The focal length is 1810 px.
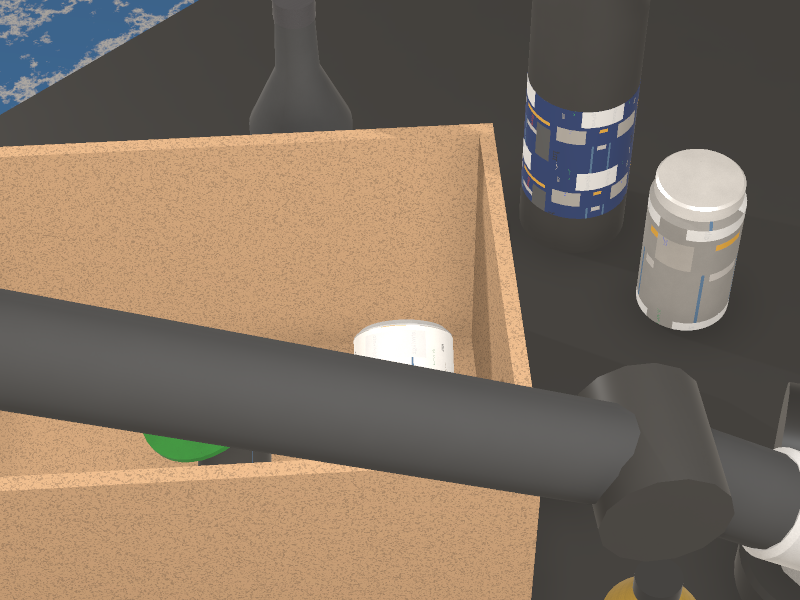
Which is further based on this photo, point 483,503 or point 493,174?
point 493,174

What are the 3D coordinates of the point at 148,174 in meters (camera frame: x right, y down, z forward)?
(-0.178, -0.089, 1.281)

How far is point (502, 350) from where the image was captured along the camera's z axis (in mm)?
1185

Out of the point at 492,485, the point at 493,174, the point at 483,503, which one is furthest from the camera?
the point at 493,174

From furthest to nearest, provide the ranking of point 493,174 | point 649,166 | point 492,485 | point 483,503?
point 649,166, point 493,174, point 483,503, point 492,485

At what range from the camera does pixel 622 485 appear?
30.59 inches

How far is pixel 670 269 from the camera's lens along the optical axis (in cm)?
138.9

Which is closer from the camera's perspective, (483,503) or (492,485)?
(492,485)

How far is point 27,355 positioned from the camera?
0.679m

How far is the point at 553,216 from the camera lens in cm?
147.4

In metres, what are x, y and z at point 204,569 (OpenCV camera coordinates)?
(-0.123, 0.170, 1.139)

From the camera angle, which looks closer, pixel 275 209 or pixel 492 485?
pixel 492 485

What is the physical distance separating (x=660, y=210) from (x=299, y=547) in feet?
1.357

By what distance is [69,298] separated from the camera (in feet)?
4.493

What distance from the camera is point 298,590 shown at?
116.3 cm

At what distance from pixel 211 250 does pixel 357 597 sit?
306 millimetres

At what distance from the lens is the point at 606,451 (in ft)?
2.551

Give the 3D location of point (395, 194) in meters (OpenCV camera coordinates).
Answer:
(-0.003, -0.076, 1.311)

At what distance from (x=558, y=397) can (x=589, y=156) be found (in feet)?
2.162

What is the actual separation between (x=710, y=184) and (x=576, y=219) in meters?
0.147

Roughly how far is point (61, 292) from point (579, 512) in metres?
0.420

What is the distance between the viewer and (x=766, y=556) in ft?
2.744

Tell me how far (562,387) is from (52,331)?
2.505 feet
